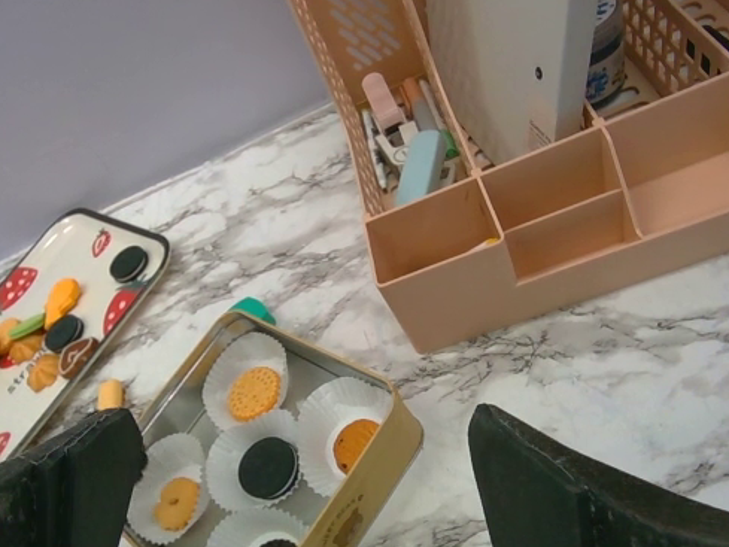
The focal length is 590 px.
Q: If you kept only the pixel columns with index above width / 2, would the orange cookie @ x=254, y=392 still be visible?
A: no
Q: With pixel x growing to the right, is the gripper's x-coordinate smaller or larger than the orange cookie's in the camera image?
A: larger
